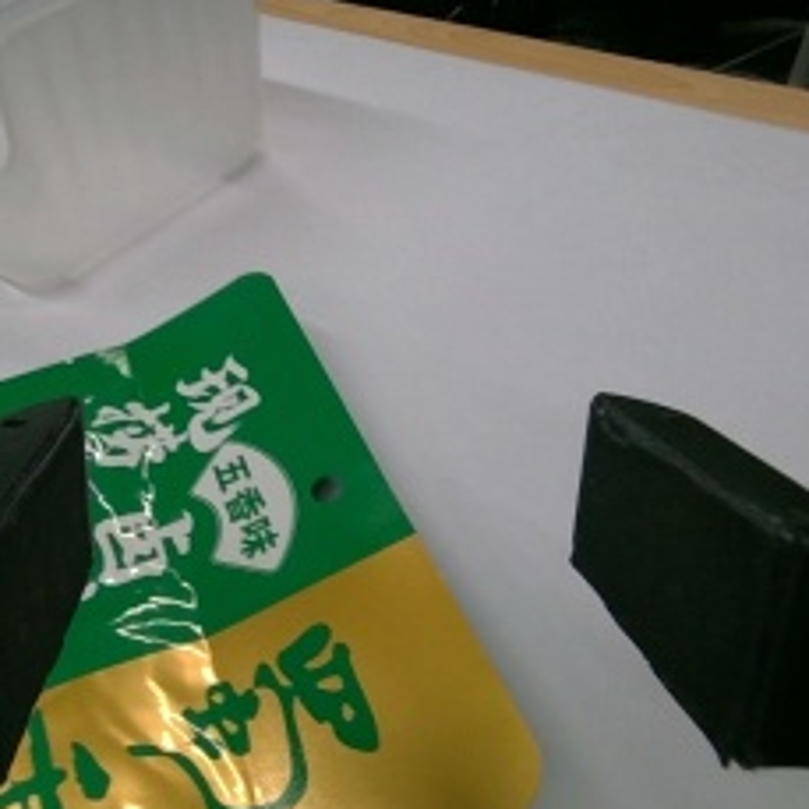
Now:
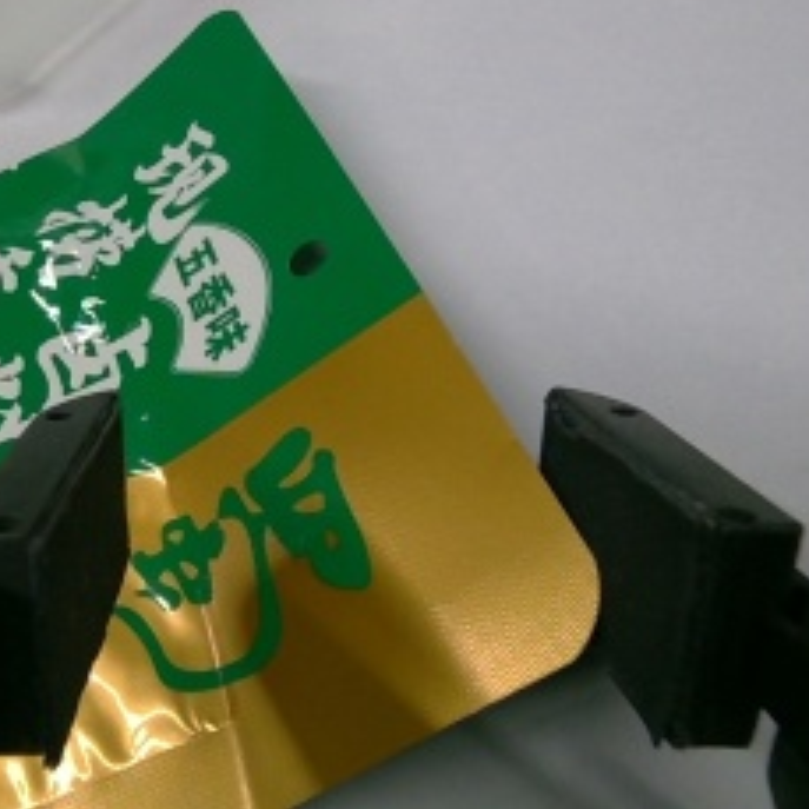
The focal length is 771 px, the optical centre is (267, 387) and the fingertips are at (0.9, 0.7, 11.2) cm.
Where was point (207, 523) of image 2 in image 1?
[245, 690]
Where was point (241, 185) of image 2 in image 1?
[271, 417]
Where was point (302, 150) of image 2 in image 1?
[320, 399]
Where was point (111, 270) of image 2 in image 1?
[156, 466]
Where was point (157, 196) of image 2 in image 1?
[196, 410]
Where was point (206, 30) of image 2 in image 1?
[243, 283]
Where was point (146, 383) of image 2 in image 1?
[189, 568]
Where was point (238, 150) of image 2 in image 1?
[268, 387]
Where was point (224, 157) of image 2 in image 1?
[256, 390]
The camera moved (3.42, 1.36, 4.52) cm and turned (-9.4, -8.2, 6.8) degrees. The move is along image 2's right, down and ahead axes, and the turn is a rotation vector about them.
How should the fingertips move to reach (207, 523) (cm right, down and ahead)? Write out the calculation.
Same point in image 1: (245, 690)
Lens distortion: small
Without the rotation = (245, 690) rotated by (9.4, 8.2, -6.8) degrees = (382, 548)
Parallax in x = 382 − 207 = 175 px
Pixels from centre = 382 − 267 = 115 px
Depth = (focal length × move right − pixels from centre × move ahead) / parallax = (771 × 3.42 − 115 × 4.52) / 175 = (2636.82 − 519.8) / 175 = 2117.02 / 175 = 12.1 cm
Right of the camera = (x − centre x) × depth / focal length = (207 − 267) × 12.1 / 771 = -0.9 cm
Down from the camera = (y − centre y) × depth / focal length = (523 − 387) × 12.1 / 771 = 2.1 cm
From the fingertips = (right, down, depth) − fingertips = (-0.9, 2.1, 12.1) − (0.9, 0.7, 11.2) = (-1.8, 1.4, 0.9) cm
Between the fingers? maybe
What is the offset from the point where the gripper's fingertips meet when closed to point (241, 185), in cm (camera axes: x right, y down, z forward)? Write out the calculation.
Same point in image 1: (271, 417)
Lens distortion: small
Without the rotation = (271, 417) rotated by (9.4, 8.2, -6.8) degrees = (379, 282)
Parallax in x = 379 − 241 = 138 px
Pixels from centre = 379 − 267 = 112 px
Depth = (focal length × move right − pixels from centre × move ahead) / parallax = (771 × 3.42 − 112 × 4.52) / 138 = (2636.82 − 506.24) / 138 = 2130.58 / 138 = 15.4 cm
Right of the camera = (x − centre x) × depth / focal length = (241 − 267) × 15.4 / 771 = -0.5 cm
Down from the camera = (y − centre y) × depth / focal length = (185 − 387) × 15.4 / 771 = -4.0 cm
From the fingertips = (right, down, depth) − fingertips = (-0.5, -4.0, 15.4) − (0.9, 0.7, 11.2) = (-1.4, -4.7, 4.2) cm
Between the fingers? no
